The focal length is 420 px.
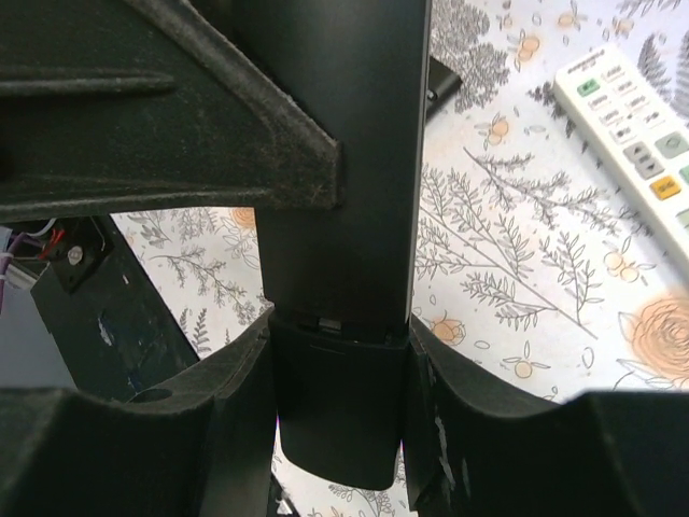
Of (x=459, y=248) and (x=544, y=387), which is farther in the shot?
(x=459, y=248)

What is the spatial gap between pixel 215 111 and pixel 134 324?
0.343 m

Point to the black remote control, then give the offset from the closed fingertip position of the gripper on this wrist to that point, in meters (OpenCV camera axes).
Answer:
[379,172], offset (0.008, -0.037, -0.063)

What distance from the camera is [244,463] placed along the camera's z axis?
0.303ft

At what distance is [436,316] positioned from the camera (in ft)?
0.859

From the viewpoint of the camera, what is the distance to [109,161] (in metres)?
0.085

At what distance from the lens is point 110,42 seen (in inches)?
2.87

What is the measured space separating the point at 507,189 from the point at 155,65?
228 millimetres

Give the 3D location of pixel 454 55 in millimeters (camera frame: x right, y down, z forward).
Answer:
(77, -145, 293)

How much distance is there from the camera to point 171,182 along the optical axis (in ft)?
0.284

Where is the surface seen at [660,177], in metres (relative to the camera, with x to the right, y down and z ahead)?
(0.159, -0.043, 0.210)

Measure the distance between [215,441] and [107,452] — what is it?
2.9 centimetres

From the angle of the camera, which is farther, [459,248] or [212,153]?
[459,248]

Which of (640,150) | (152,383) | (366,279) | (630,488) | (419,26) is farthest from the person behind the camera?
(152,383)

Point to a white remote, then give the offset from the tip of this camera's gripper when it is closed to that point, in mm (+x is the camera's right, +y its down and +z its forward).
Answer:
[635,151], offset (151, -77, 66)

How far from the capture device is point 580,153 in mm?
246

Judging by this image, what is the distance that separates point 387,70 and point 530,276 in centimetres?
20.0

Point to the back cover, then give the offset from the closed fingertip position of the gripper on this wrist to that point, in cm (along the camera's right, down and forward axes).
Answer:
[336,420], offset (-0.1, 2.6, -2.8)

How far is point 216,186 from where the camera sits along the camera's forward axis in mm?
86

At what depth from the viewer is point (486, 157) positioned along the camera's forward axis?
269 millimetres
